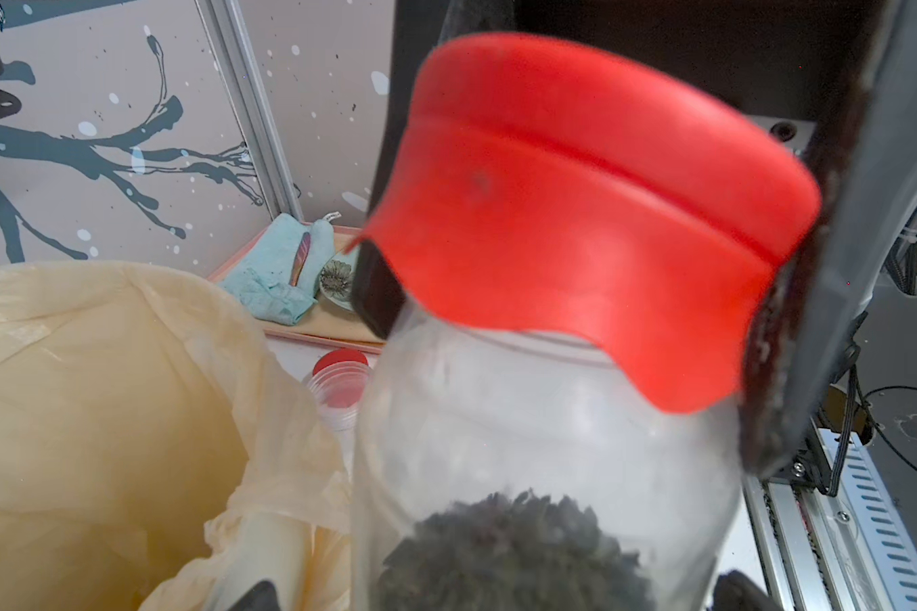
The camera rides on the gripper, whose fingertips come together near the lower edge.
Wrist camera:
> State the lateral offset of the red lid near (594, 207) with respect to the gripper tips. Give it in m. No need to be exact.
0.01 m right.
